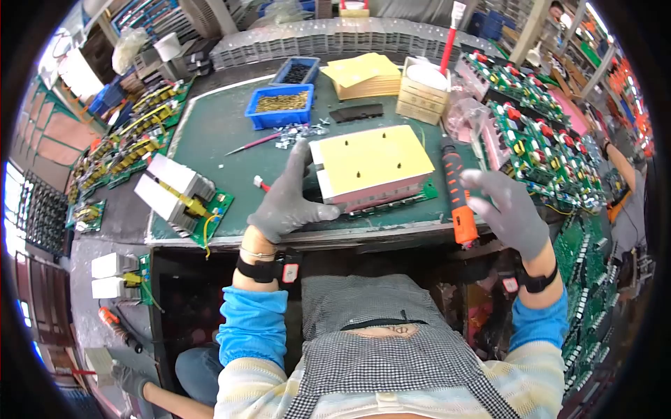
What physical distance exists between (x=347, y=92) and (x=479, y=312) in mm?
888

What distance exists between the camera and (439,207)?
1.225 ft

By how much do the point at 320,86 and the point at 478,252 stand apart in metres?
0.715

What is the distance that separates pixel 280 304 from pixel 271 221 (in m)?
0.135

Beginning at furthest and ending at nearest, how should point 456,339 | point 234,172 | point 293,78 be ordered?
1. point 293,78
2. point 234,172
3. point 456,339

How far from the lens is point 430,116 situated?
0.426 metres

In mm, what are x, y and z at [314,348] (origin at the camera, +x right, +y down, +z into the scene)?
(-26, 192, 243)

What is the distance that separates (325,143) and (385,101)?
10.51 inches

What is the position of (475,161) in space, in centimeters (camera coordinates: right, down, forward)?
(32.8, -10.5, 40.9)

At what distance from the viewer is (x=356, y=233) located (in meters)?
0.364

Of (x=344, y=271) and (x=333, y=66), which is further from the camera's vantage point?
(x=344, y=271)

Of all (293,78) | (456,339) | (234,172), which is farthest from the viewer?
(293,78)

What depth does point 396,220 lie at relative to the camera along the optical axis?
1.209ft

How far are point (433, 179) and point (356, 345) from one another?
0.330m

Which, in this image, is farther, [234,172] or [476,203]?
[234,172]

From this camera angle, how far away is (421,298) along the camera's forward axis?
0.452m

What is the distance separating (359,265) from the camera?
23.33 inches

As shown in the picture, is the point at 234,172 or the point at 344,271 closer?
the point at 234,172

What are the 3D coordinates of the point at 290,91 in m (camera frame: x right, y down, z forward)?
(-0.104, -0.280, 0.461)

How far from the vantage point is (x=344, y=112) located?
46.3cm

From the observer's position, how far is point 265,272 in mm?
310

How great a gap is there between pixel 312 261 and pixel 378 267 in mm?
212

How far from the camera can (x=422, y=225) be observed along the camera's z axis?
0.362 metres
